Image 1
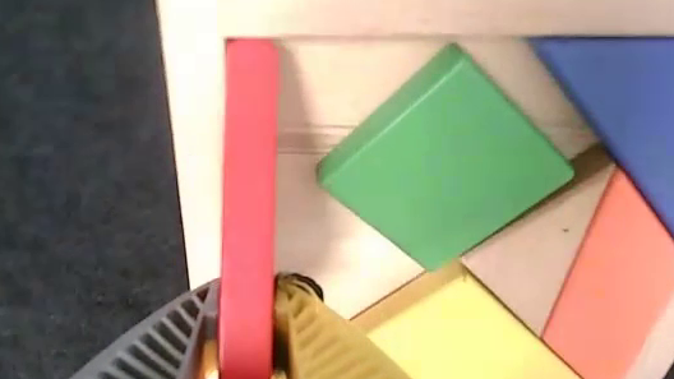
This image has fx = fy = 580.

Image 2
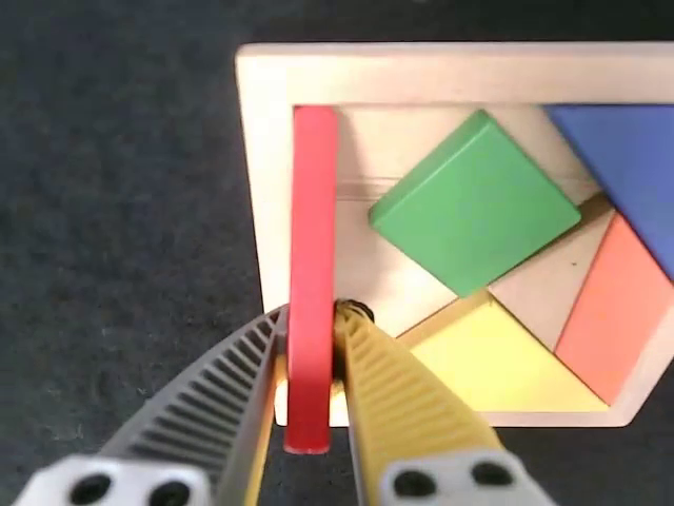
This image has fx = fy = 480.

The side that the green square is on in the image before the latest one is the right.
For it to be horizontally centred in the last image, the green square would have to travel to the left.
